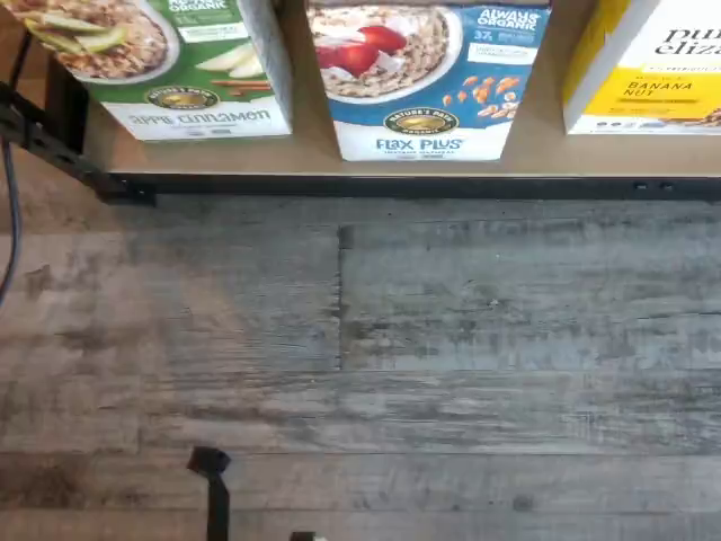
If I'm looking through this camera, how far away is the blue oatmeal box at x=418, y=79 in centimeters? Around 40.9 centimetres
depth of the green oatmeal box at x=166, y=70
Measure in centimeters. Around 42.9 centimetres
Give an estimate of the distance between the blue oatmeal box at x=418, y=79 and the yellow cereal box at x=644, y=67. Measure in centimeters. Around 13.6 centimetres
